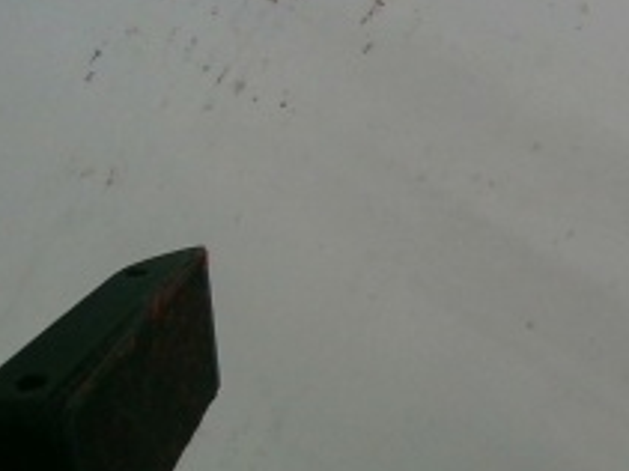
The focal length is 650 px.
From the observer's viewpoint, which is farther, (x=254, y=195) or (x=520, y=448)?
(x=254, y=195)

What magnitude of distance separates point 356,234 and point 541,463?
131 mm

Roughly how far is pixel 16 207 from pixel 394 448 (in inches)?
9.63

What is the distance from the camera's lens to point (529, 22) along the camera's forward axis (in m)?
0.30

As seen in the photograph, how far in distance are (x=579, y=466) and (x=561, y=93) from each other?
164 mm

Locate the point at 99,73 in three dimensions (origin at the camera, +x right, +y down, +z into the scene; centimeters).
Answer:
(-11.6, -9.0, 38.3)

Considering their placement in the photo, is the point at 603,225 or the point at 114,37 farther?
the point at 114,37

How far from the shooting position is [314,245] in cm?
31.4

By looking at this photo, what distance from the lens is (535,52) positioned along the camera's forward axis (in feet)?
0.97

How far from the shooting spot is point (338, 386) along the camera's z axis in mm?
295

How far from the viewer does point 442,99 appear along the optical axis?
30.7 centimetres

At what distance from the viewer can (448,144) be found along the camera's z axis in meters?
0.30

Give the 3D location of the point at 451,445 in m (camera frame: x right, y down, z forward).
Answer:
(0.059, 0.090, 0.271)

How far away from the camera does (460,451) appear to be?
0.27 m

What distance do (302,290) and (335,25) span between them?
13.7 cm

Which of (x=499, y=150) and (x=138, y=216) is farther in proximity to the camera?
(x=138, y=216)

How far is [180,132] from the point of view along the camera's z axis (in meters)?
0.36

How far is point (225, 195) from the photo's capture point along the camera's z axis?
33.8 cm

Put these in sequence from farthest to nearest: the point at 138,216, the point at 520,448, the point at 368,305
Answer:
the point at 138,216 → the point at 368,305 → the point at 520,448

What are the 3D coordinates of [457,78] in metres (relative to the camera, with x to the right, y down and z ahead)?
(0.069, -0.075, 0.306)

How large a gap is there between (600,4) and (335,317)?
0.19 metres

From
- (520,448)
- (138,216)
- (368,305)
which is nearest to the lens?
(520,448)

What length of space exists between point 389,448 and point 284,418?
51 millimetres
